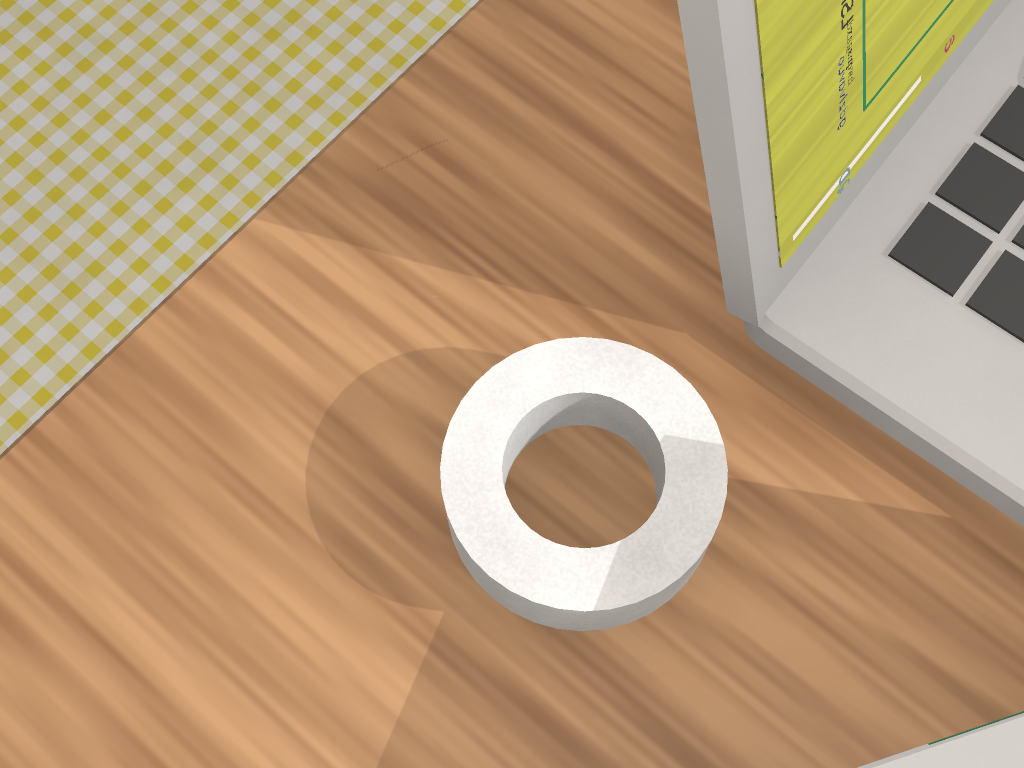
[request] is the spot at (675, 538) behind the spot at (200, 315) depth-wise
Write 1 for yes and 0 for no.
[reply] 0
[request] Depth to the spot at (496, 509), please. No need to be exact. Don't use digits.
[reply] Two hundred fifty-four millimetres.
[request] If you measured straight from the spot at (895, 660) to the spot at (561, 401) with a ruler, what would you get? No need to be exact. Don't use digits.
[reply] Eighty-four millimetres.
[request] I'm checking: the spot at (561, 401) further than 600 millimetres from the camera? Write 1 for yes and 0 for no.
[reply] 0
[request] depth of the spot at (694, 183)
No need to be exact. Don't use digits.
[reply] Three hundred two millimetres.
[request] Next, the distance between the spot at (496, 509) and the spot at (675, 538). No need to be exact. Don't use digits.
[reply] Thirty-five millimetres.
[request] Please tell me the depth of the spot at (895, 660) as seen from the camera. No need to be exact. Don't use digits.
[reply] Two hundred sixty-one millimetres.
